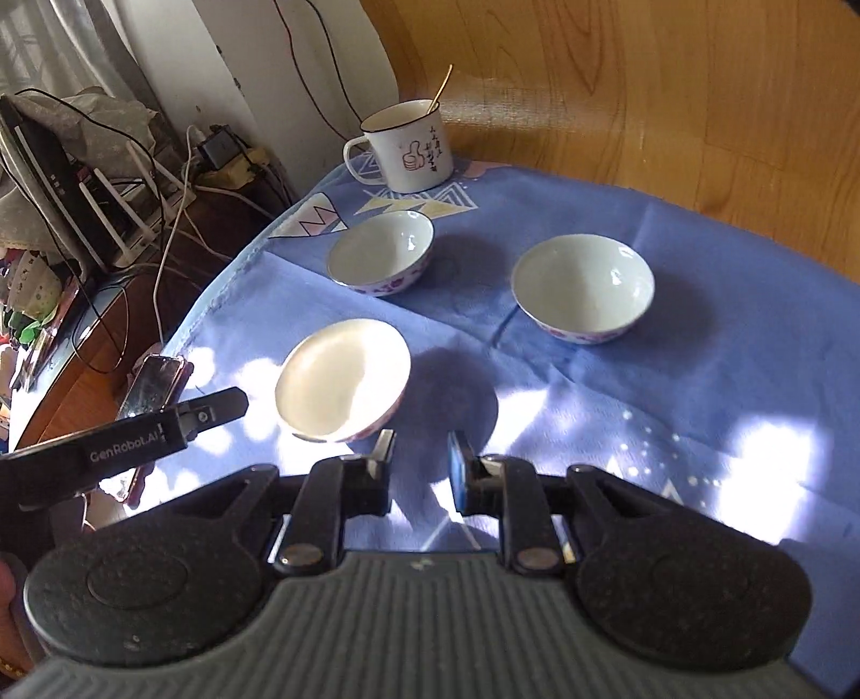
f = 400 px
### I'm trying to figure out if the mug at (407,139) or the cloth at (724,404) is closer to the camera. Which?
That's the cloth.

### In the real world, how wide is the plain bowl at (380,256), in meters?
Somewhere near 0.088 meters.

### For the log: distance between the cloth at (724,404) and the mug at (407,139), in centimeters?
Roughly 36.3 centimeters.

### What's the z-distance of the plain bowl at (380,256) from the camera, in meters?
Estimated at 0.329 meters.

